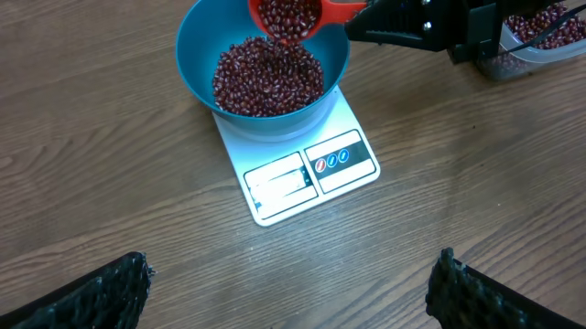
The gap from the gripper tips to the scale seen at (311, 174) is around 237 mm.
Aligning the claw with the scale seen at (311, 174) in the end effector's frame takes 20 mm to the right and 82 mm down.
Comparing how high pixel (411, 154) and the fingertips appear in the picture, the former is higher.
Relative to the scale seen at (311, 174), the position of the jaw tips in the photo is lower.
